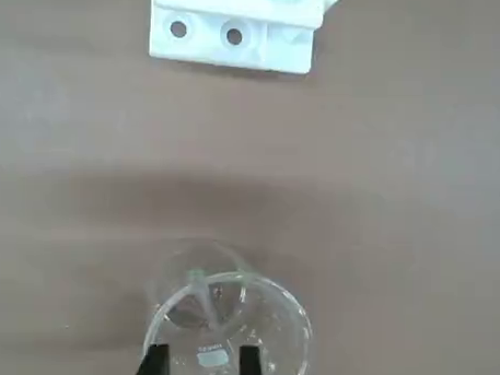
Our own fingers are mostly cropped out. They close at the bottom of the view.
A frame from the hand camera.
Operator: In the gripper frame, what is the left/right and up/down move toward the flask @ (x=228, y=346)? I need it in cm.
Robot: Right by 0.6 cm / down by 4.2 cm
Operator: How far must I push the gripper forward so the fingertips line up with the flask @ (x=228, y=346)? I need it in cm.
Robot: Around 12.1 cm
